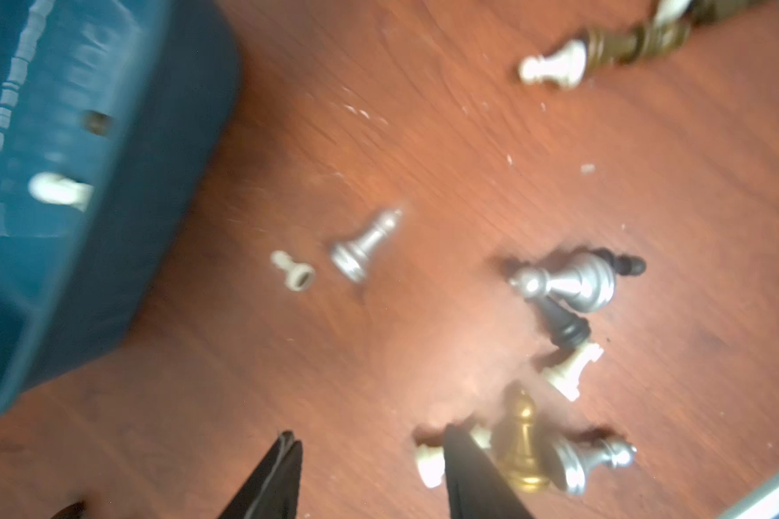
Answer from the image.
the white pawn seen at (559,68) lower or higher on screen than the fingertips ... higher
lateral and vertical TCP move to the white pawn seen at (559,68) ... 3.3 inches to the right, 4.1 inches up
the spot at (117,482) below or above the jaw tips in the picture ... below
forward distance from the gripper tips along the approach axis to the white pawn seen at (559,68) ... 3.8 inches
